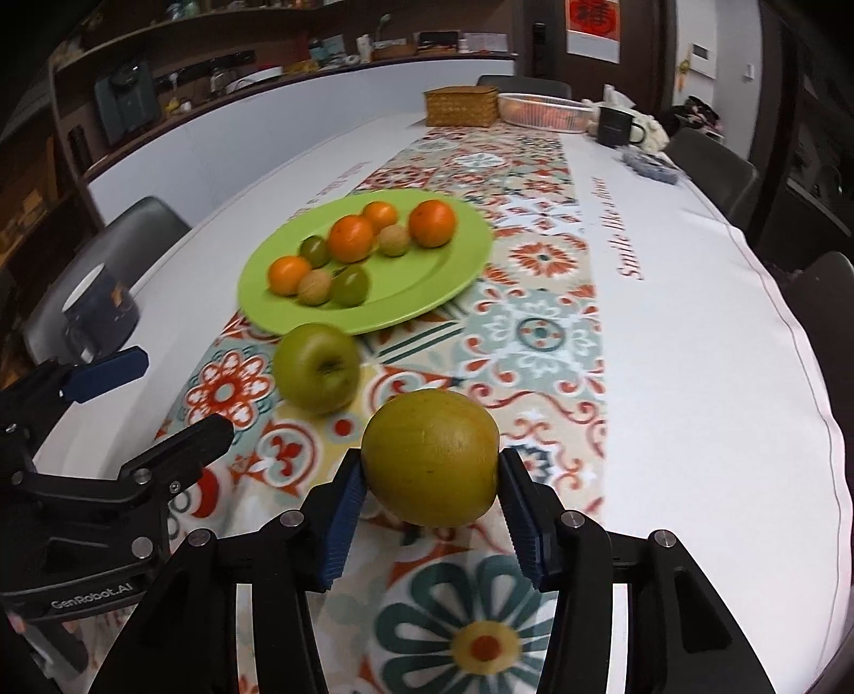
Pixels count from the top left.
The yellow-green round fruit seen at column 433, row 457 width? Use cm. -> 4.5 cm
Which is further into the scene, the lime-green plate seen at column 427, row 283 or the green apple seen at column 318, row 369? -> The lime-green plate
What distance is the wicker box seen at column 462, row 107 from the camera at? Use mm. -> 601 mm
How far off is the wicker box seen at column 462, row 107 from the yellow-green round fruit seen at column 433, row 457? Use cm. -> 82.4 cm
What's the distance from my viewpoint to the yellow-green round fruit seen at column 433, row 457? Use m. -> 0.093 m
